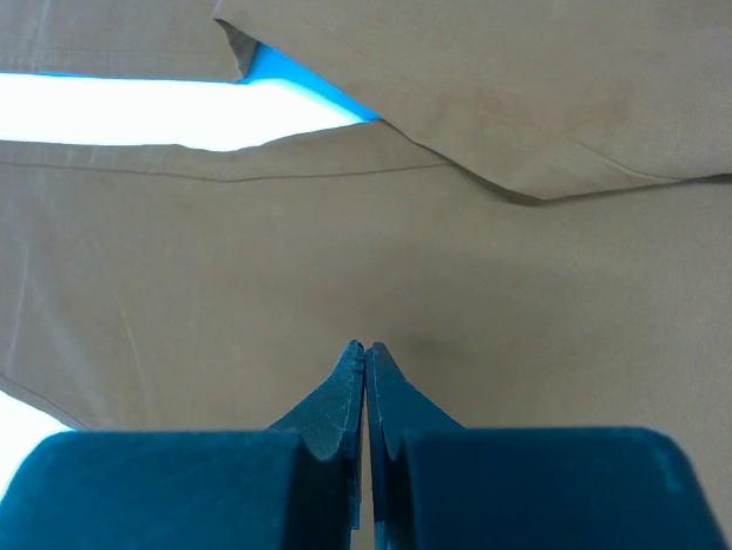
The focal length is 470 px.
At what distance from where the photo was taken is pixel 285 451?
1.36 inches

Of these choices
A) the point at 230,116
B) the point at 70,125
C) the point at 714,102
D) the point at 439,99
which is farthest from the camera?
the point at 70,125

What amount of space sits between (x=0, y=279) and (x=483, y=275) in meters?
0.36

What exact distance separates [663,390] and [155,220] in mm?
281

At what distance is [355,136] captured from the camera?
23.6 centimetres

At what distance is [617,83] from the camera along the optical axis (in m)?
0.18

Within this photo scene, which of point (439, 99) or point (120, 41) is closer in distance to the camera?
point (439, 99)

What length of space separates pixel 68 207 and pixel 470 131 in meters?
0.28

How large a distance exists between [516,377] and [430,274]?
0.195 feet

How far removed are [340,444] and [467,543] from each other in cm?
4.5

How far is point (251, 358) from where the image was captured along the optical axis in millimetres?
255

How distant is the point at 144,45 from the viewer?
30.2 centimetres

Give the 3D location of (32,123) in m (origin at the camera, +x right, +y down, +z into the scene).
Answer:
(-0.247, -0.112, 0.344)

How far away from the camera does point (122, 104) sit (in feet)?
1.01

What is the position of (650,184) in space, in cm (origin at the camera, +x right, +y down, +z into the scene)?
(10.5, -3.3, 17.0)

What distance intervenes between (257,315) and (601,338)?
6.69 inches

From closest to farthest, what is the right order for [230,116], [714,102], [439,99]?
1. [714,102]
2. [439,99]
3. [230,116]

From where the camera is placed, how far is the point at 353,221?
0.771 feet

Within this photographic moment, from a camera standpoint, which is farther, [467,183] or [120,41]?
[120,41]

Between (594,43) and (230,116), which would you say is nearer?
(594,43)

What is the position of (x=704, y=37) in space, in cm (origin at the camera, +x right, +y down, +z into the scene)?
(13.1, -9.2, 17.7)

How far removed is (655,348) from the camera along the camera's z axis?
0.18 m

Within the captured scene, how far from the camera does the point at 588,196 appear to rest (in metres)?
0.19
